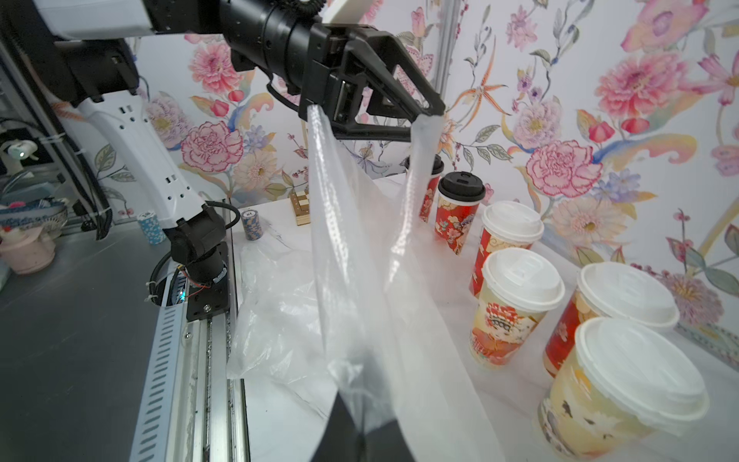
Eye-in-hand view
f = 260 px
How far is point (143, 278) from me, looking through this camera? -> 21.4 inches
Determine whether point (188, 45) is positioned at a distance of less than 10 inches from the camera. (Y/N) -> N
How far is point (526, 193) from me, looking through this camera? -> 28.1 inches
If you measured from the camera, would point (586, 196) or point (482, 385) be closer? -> Point (482, 385)
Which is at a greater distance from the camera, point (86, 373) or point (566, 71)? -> Point (566, 71)
